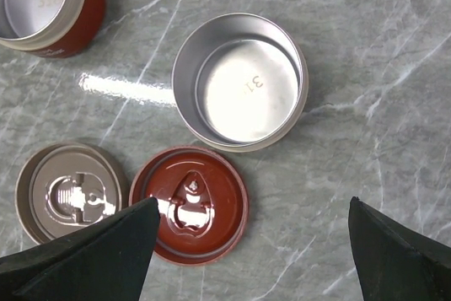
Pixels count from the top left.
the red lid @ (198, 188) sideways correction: 6 centimeters to the left
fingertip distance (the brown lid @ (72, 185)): 27 centimeters
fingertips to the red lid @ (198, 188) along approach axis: 11 centimeters
